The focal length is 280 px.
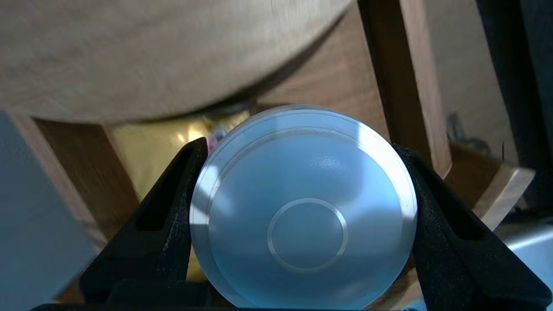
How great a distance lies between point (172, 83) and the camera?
0.528 ft

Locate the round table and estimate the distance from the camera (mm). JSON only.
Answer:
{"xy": [129, 56], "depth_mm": 156}

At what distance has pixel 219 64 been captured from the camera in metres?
0.16

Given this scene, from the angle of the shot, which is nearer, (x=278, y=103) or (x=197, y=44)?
(x=197, y=44)

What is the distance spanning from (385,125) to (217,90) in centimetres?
15.8

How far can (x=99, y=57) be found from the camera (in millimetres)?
154

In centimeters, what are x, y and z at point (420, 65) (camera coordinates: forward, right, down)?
(19.2, 9.8, -6.4)

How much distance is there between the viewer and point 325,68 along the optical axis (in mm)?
240

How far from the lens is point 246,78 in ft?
0.54

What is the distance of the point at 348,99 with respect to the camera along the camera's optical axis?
0.25 metres

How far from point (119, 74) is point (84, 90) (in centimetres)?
2.2

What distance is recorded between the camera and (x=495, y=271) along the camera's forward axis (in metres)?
0.07

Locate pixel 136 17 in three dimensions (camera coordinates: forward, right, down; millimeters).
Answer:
(152, -77, -77)

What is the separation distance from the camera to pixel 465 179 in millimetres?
184

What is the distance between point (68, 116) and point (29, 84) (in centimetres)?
2.6

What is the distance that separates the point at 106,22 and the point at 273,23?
0.296ft

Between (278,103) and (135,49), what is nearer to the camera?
(135,49)
